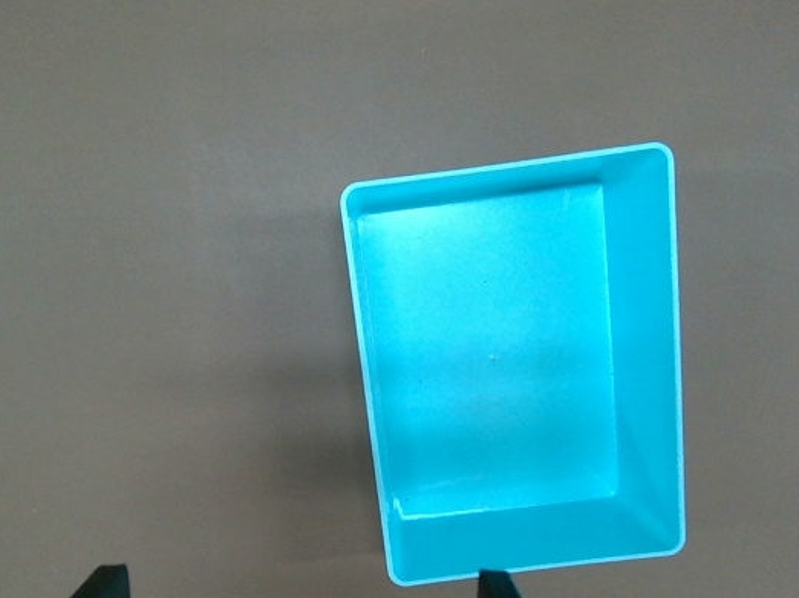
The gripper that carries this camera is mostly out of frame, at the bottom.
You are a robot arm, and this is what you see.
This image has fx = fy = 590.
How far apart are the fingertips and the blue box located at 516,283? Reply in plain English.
The gap from the gripper tips to the blue box located at 516,283 is around 42.4 cm.
